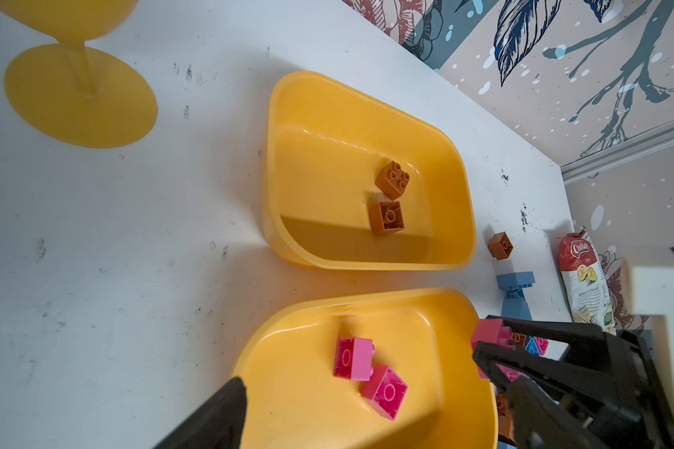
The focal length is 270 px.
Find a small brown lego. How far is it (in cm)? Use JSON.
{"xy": [392, 179], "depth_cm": 32.1}
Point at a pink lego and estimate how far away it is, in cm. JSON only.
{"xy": [355, 349], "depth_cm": 23.1}
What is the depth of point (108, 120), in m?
0.19
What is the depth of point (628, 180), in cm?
70.7
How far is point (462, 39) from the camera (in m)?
0.47
